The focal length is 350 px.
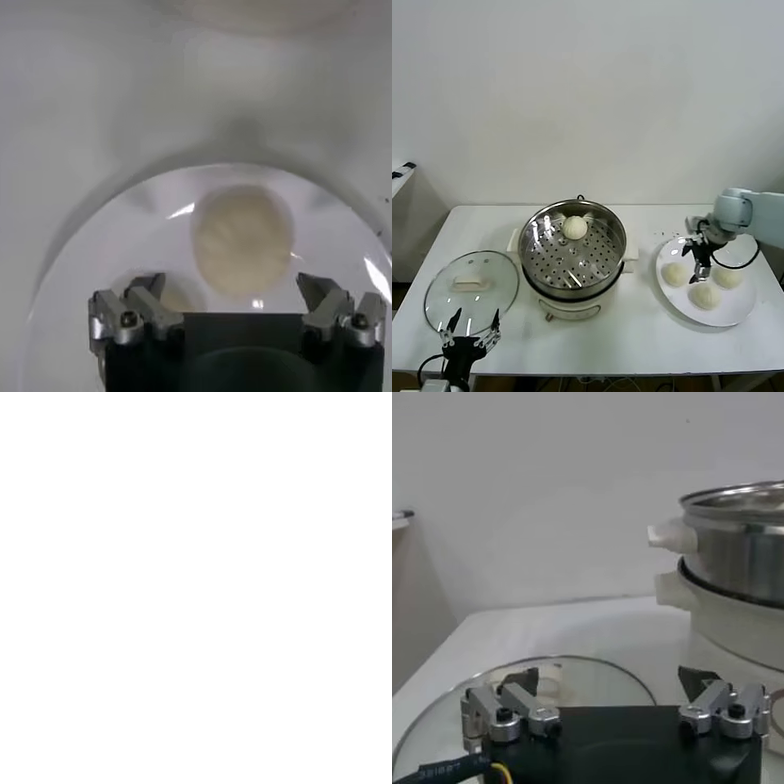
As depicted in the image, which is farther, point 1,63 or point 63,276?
point 1,63

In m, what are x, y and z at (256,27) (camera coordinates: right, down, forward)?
(0.055, -0.153, 0.315)

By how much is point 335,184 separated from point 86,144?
0.223 metres

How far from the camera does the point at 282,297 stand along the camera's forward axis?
11.72 inches

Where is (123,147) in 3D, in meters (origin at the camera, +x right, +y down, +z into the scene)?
(-0.062, -0.042, 0.308)

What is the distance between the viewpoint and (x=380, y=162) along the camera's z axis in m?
0.310

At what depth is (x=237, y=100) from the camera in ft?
1.024

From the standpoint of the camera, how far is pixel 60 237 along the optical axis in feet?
0.990

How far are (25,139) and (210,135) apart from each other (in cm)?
16.0

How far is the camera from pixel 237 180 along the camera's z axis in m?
0.284

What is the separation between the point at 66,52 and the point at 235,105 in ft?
0.514

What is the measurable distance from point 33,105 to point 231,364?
0.275 m

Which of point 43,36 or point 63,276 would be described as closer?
point 63,276

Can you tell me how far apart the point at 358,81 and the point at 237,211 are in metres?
0.168

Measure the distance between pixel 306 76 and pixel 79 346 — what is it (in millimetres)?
303

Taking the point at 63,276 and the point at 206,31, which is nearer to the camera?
the point at 63,276

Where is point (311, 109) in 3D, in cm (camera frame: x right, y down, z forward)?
(10.6, -7.9, 31.2)

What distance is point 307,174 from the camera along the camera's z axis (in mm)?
309

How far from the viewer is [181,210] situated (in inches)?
11.37

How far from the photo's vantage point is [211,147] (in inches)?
12.16

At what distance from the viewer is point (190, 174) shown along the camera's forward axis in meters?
0.281
